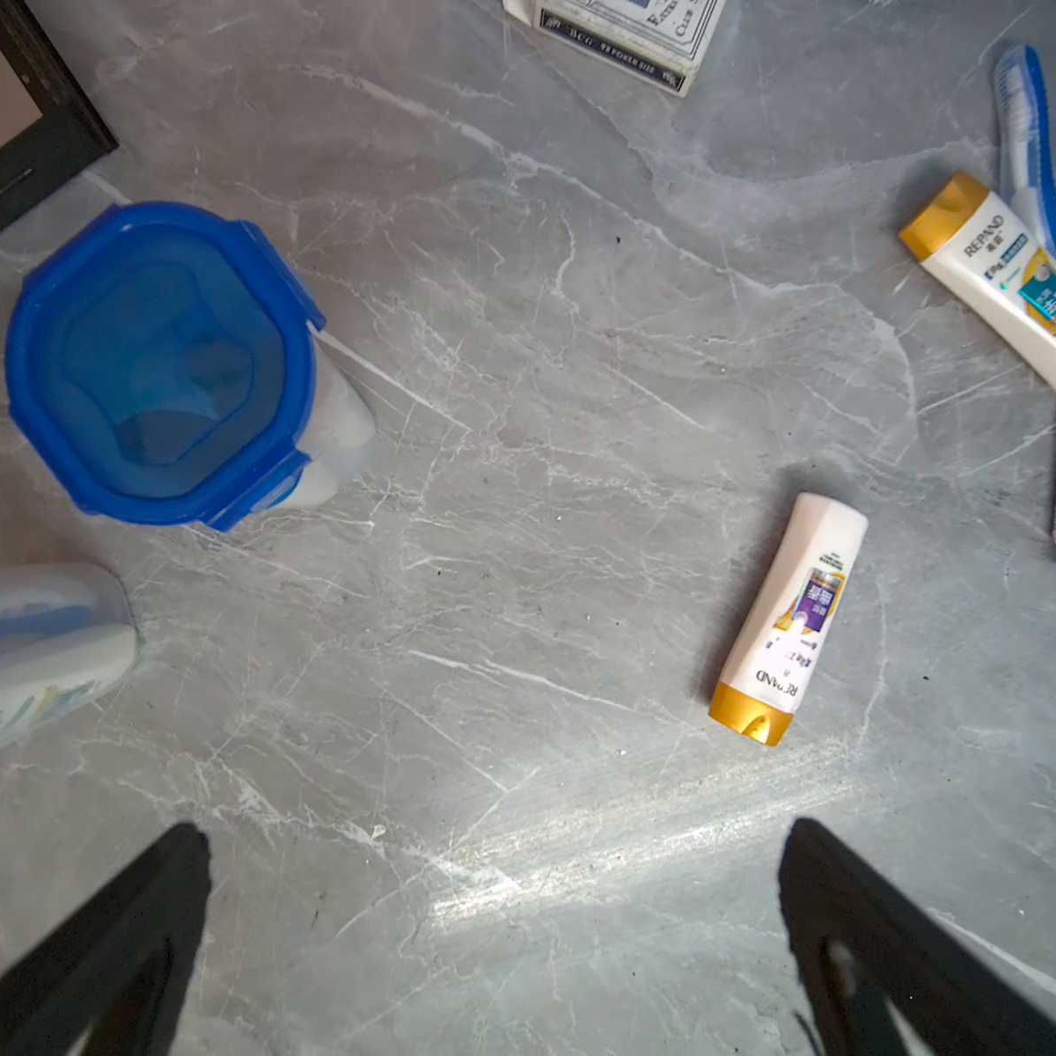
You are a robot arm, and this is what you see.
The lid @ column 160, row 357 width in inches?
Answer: 3.4 inches
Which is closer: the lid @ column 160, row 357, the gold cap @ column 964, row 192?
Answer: The lid
